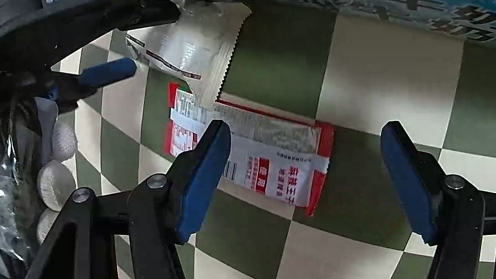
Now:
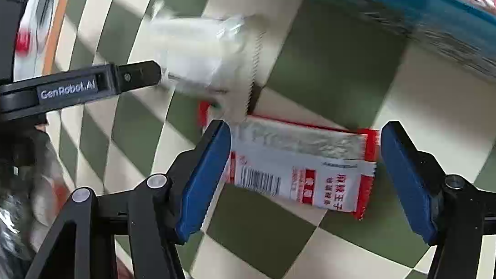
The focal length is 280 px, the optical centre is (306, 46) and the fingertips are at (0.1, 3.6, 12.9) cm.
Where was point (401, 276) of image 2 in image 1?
[394, 263]
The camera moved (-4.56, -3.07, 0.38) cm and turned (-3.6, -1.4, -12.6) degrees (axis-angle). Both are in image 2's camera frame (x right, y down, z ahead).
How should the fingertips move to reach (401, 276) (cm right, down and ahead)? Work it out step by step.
Match in image 1: (394, 263)
Lens distortion: too large to triangulate
Estimated depth ≈ 14.6 cm
Right of the camera ≈ 7.1 cm
Down from the camera ≈ 17.2 cm
From the fingertips = (right, down, depth) - fingertips = (7.1, 17.2, 14.6) - (0.1, 3.6, 12.9) = (7.0, 13.6, 1.7) cm
Between the fingers? no
